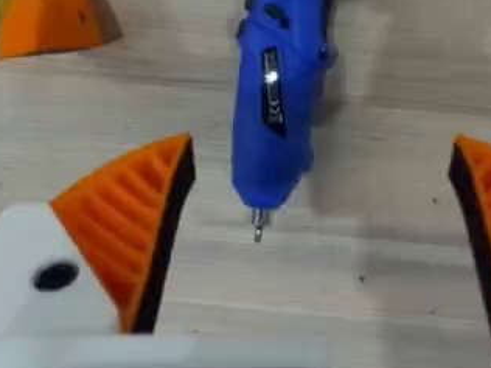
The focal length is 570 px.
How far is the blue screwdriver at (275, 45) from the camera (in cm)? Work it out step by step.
Real size ~ 5.4 cm
Endpoints: (240, 44), (333, 49)
Size in pixels = sqrt((333 - 240)**2 + (49 - 44)**2) = 93 px
Distance = focal length * real size / size in pixels = 570 * 5.4 / 93 = 33.1 cm
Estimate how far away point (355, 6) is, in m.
0.355
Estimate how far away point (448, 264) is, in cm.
38.2
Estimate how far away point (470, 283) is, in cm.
38.4
